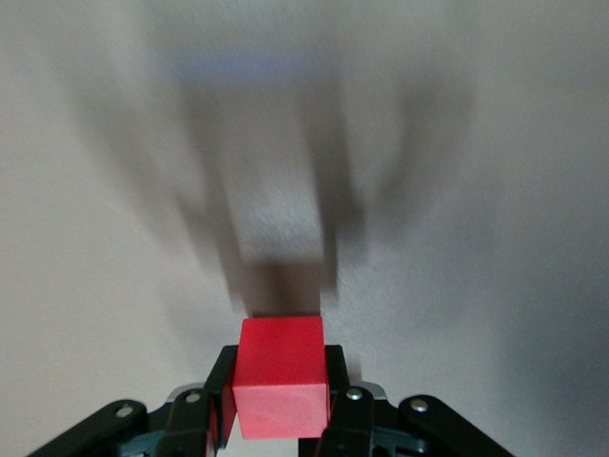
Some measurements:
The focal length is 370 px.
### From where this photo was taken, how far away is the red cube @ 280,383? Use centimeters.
The depth is 13.5 centimeters.

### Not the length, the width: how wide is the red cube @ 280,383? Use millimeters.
About 35 millimeters.

